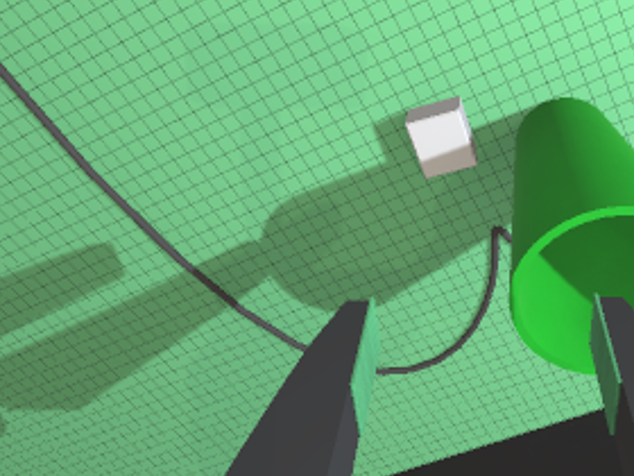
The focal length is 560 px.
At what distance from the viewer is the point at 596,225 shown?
222mm

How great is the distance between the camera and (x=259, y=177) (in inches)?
11.66

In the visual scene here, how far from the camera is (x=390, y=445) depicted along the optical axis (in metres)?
0.395

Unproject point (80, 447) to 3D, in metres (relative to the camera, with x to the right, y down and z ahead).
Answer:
(-0.142, 0.129, 0.451)

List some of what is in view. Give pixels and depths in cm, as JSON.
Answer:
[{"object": "block", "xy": [442, 137], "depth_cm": 23.9}, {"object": "cup", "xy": [605, 250], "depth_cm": 21.1}]

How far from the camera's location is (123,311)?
1.213 feet

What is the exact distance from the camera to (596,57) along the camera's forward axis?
0.217 metres

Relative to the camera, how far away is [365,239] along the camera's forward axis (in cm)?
30.3

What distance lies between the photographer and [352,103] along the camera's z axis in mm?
260

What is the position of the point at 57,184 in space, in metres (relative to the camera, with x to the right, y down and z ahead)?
(-0.123, -0.031, 0.326)

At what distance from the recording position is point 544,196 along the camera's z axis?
0.552ft
